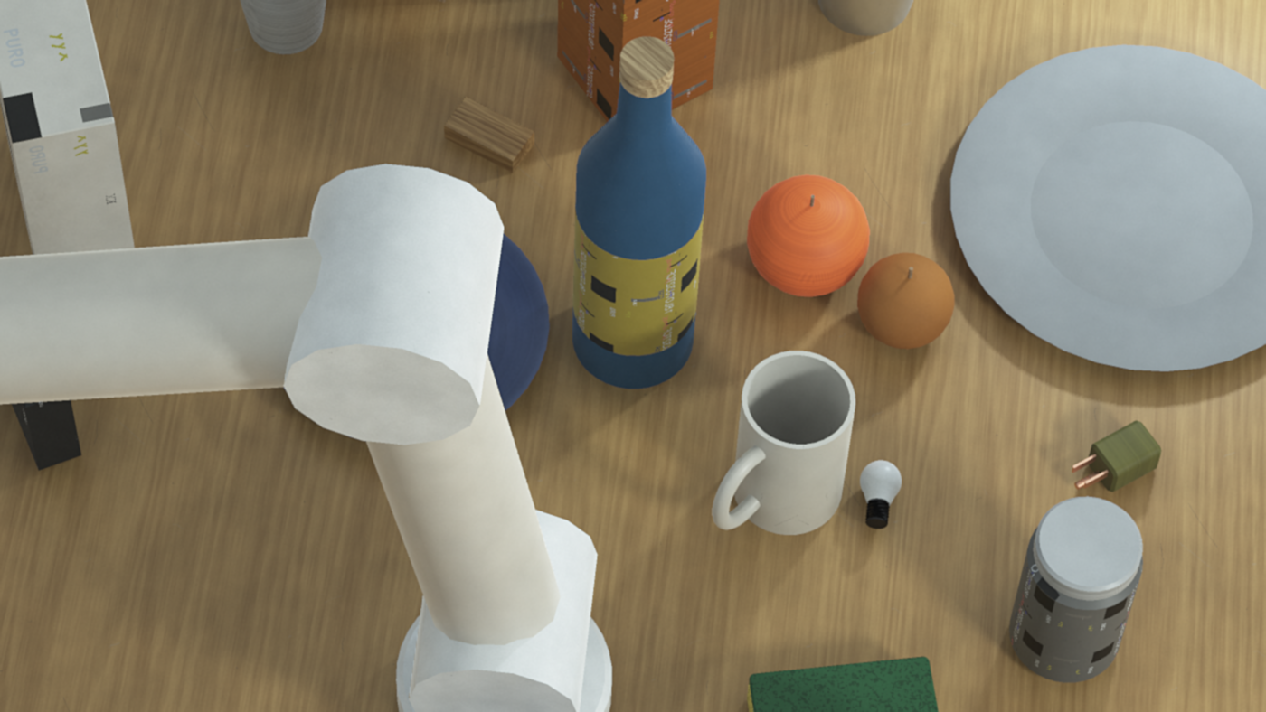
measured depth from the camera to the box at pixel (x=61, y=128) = 220 centimetres
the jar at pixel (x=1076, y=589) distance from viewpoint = 220 centimetres
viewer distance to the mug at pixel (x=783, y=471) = 228 centimetres
